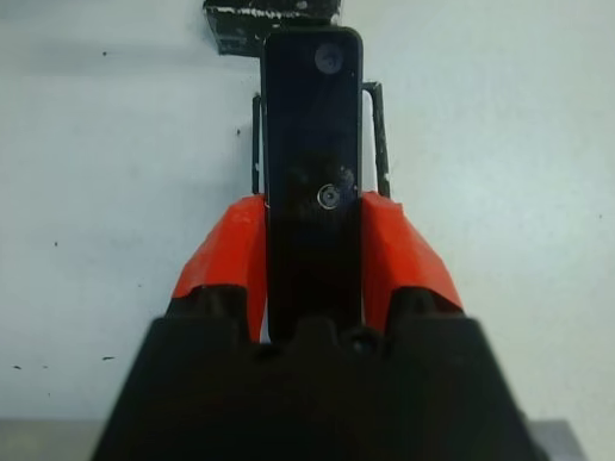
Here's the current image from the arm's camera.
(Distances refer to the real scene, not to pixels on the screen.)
How long would a straight line from point <365, 16> to point <393, 219> be? 119 millimetres
camera to point <471, 70> distance pls 158 millimetres
From where this photo was taken, how far away is point <365, 16>? 166 millimetres
